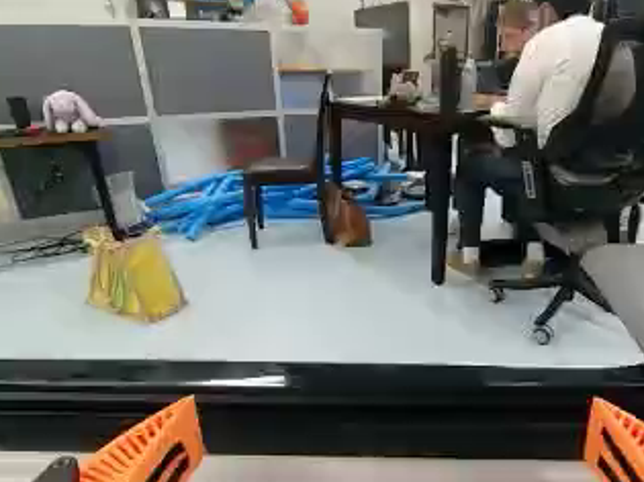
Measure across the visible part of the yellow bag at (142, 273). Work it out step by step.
Actual size ≈ 33.1 cm
Opposite edges: (93, 273), (172, 273)
Size in pixels = 172 - 93 = 79 px
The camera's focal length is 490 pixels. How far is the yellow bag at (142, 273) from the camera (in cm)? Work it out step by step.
Distance = focal length × actual size / size in pixels = 490 × 33.1 / 79 = 205.3 cm
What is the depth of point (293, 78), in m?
3.639
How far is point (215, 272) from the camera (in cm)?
254.7
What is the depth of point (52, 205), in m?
2.864
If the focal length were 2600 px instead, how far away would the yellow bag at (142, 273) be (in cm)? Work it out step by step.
Distance = focal length × actual size / size in pixels = 2600 × 33.1 / 79 = 1089.4 cm
